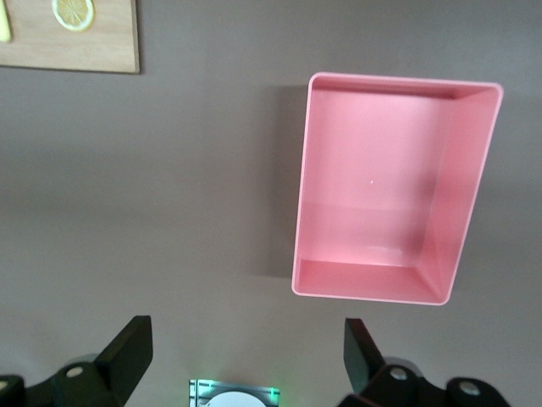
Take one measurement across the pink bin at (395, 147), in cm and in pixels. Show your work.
Real size ≈ 25.5 cm
Opposite edges: (300, 181), (475, 195)
Size in pixels = sqrt((475 - 300)^2 + (195 - 181)^2) = 176 px
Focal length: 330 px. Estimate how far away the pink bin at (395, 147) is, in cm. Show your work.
Distance = focal length * real size / size in pixels = 330 * 25.5 / 176 = 47.8 cm
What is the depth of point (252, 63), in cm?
49.8
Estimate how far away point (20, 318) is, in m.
0.670
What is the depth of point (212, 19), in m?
0.481
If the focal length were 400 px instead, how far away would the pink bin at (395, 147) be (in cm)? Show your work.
Distance = focal length * real size / size in pixels = 400 * 25.5 / 176 = 58.0 cm
